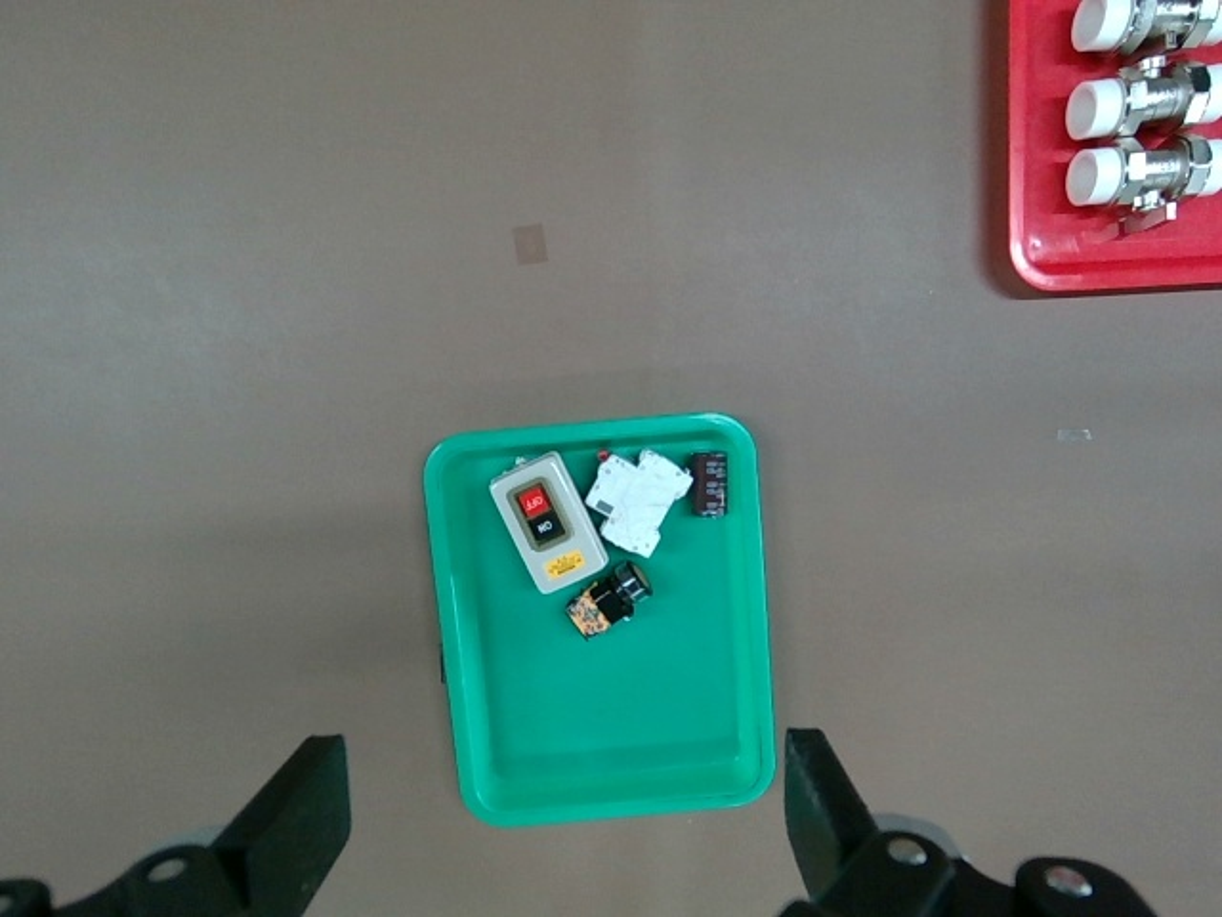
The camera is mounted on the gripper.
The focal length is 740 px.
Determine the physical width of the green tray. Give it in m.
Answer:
For the green tray, the width is 0.264 m.
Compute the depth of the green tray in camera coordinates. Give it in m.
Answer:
In this image, the depth of the green tray is roughly 0.637 m.
